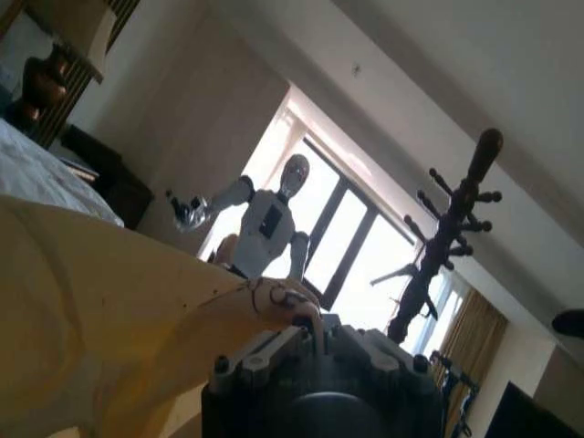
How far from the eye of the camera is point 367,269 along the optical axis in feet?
15.144

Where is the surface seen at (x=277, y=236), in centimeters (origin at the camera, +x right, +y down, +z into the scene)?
(-9.4, 5.2, 168.3)

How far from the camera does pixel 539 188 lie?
265.7cm

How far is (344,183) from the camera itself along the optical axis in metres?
4.726

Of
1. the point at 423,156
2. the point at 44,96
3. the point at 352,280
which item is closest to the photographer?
the point at 44,96

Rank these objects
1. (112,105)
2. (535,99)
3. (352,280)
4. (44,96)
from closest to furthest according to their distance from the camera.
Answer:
1. (44,96)
2. (535,99)
3. (112,105)
4. (352,280)

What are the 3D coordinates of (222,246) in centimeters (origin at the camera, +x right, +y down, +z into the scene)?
(-88.7, 20.4, 363.9)

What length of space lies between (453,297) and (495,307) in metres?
0.578

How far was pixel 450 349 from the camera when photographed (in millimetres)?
4308

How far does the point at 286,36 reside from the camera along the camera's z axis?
3.229m

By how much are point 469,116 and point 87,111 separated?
3.287 meters

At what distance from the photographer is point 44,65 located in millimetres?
1773

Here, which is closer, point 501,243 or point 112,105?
point 112,105

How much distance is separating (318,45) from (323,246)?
232.1 cm

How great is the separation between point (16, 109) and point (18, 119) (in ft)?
0.144

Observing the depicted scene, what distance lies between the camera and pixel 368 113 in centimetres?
333.4

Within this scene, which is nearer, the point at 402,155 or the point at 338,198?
the point at 402,155

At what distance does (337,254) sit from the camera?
15.269ft

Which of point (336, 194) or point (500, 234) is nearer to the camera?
point (500, 234)

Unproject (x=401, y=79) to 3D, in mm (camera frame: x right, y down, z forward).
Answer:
(957, -975, 2652)

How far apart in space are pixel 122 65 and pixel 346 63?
208.4cm

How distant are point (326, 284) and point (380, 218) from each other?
3.911ft

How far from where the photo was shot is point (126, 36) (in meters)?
2.511
